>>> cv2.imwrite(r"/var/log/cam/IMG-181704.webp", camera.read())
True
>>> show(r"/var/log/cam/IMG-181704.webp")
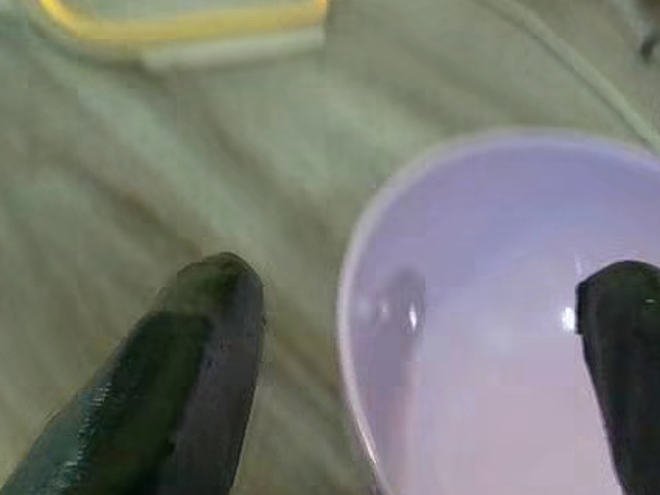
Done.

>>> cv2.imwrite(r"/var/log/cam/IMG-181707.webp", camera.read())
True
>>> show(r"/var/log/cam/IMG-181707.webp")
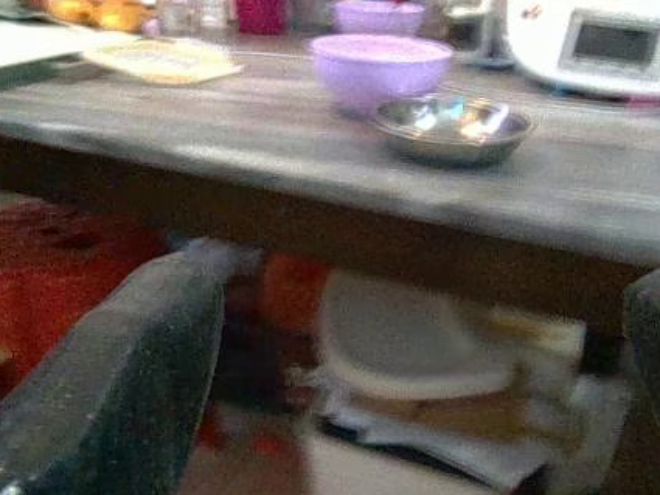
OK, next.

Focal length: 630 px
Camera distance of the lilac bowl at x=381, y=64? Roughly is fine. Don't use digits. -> Fifty-five centimetres
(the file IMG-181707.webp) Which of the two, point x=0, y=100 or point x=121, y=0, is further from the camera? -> Point x=121, y=0
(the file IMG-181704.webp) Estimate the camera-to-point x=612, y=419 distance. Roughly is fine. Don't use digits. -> Nine centimetres
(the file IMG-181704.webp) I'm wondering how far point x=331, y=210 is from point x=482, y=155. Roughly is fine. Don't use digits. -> Seven centimetres
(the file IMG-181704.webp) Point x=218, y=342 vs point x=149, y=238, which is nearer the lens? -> Point x=218, y=342
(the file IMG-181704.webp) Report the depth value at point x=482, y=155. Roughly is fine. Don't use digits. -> Sixteen centimetres
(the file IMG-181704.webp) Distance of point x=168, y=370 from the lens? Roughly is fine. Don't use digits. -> Seven centimetres
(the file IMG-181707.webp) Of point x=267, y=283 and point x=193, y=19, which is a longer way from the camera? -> Point x=267, y=283
